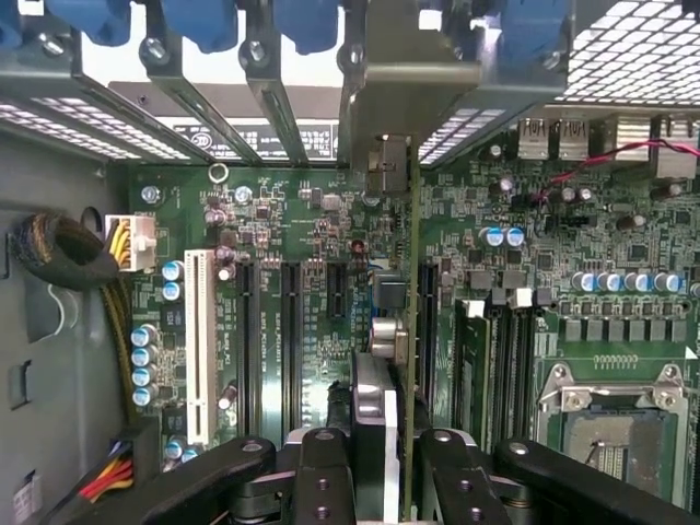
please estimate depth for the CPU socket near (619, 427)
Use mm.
207 millimeters
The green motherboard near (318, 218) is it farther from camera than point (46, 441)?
Yep
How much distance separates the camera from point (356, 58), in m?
0.088 meters
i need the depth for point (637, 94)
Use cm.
15.2 centimeters
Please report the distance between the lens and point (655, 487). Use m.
0.211 meters
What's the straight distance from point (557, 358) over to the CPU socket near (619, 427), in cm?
4.6 centimeters
